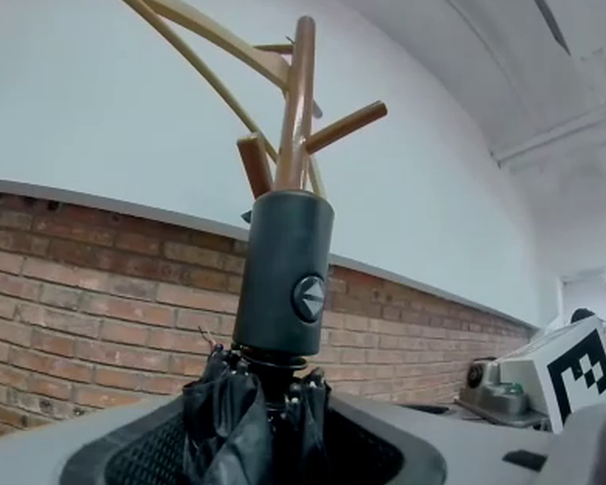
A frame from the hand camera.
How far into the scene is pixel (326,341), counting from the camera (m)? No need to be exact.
roughly 0.71 metres
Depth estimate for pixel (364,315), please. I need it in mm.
roughly 821 millimetres
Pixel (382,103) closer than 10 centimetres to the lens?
nope
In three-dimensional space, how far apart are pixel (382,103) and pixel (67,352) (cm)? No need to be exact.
roughly 74 centimetres
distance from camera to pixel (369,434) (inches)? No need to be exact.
roughly 3 inches
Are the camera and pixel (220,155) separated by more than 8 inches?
yep
